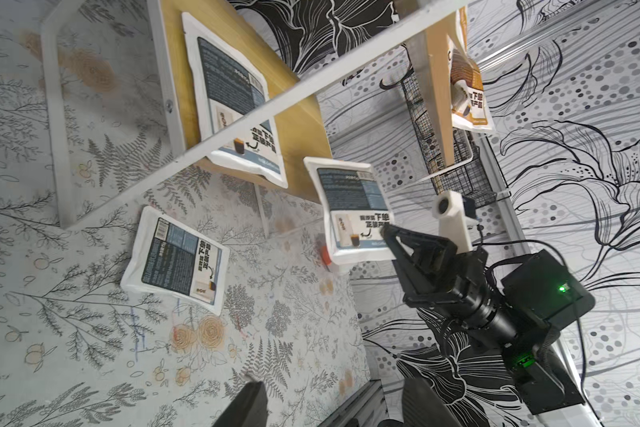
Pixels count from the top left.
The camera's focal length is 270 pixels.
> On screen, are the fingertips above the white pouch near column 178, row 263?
no
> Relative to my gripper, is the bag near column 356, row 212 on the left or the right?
right
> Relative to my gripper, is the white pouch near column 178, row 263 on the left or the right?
left
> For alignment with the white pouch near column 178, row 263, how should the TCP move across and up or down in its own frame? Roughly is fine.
left by 18 centimeters; down by 8 centimeters
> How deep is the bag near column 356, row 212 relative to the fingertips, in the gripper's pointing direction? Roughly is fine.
22 centimeters
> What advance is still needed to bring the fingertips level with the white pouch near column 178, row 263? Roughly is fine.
21 centimeters
